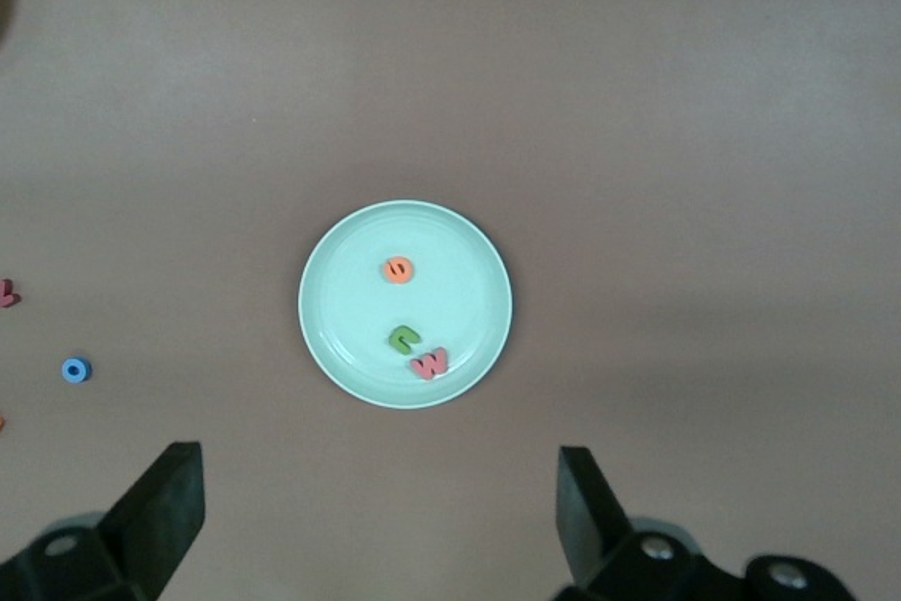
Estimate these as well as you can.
> Along the tool's pointing axis, how far past the tip is the blue plate located at [455, 303] (mm)?
412 millimetres in the pointing direction.
> pointing line of jaws within 30 millimetres of the blue plate located at [455, 303]
Nope.
